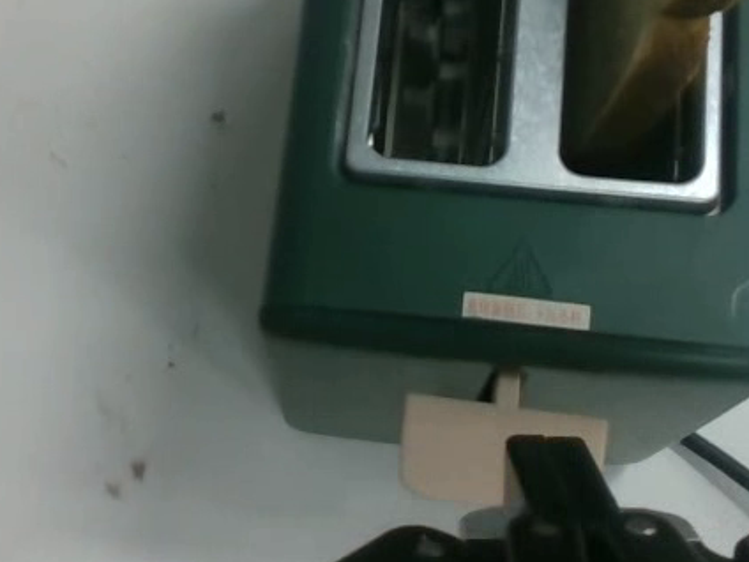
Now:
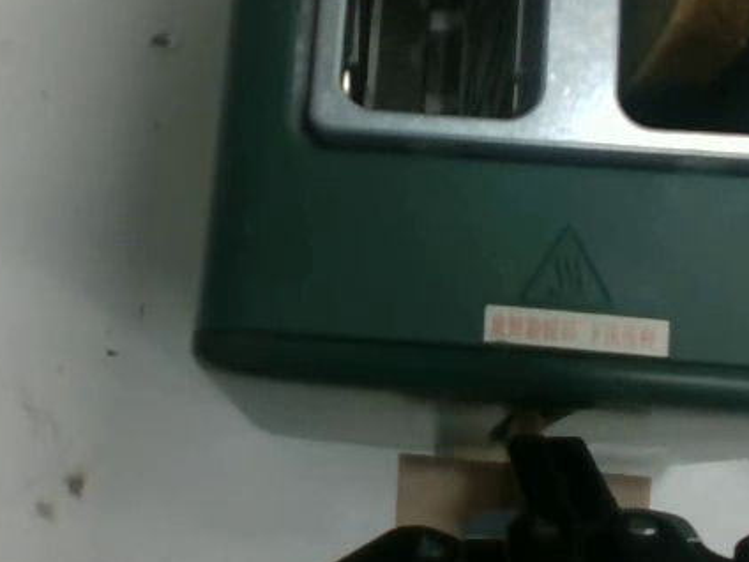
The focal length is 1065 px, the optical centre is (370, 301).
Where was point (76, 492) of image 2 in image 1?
[139, 476]
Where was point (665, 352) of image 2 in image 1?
[587, 327]
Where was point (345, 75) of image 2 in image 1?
[370, 135]
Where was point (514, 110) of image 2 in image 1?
[489, 161]
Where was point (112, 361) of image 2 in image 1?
[171, 371]
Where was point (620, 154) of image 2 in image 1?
[560, 192]
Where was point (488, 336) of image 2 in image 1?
[465, 313]
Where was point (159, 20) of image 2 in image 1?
[218, 101]
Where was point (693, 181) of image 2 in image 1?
[611, 211]
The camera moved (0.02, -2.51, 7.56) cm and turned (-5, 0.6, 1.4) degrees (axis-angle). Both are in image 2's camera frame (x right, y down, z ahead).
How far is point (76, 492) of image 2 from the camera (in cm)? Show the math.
Match in image 1: (139, 476)
Lens distortion: small
With the camera's turn undone = (139, 476) rotated by (5, -0.6, -1.4) degrees = (133, 388)
Parallax in y = 388 − 492 = -104 px
Pixels from centre = 388 − 301 = 87 px
Depth = (focal length × move down − pixels from centre × move ahead) / parallax = (1065 × (-2.51) − 87 × 7.56) / (-104) = (-2673.15 − 657.72) / (-104) = -3330.87 / (-104) = 32.0 cm
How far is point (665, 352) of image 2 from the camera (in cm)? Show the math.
Match in image 1: (587, 327)
Lens distortion: small
With the camera's turn undone = (587, 327) rotated by (5, -0.6, -1.4) degrees = (575, 229)
Parallax in y = 229 − 352 = -123 px
Pixels from centre = 229 − 301 = -72 px
Depth = (focal length × move down − pixels from centre × move ahead) / parallax = (1065 × (-2.51) − (-72) × 7.56) / (-123) = (-2673.15 − (-544.32)) / (-123) = -2128.83 / (-123) = 17.3 cm
